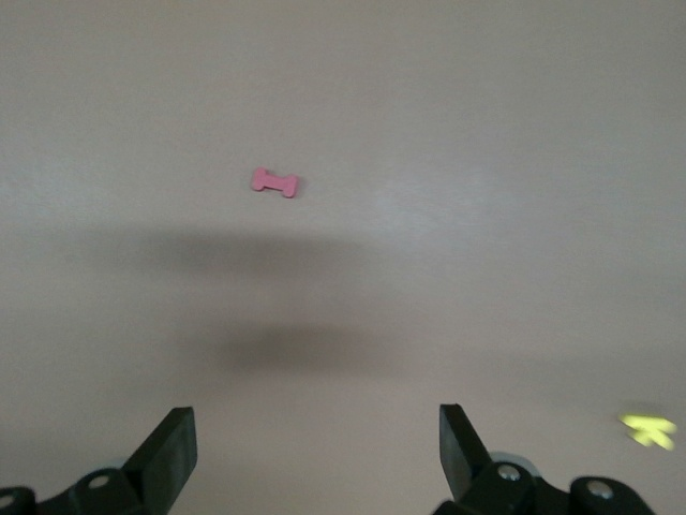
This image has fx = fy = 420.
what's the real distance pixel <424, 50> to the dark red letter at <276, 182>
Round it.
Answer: About 14 cm.
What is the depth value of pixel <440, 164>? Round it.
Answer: It's 29 cm away.
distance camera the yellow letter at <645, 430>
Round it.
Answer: Around 30 cm.
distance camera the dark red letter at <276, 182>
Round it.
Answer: It's roughly 29 cm from the lens.
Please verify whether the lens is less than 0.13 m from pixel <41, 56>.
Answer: No.
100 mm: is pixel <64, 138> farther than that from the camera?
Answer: Yes.
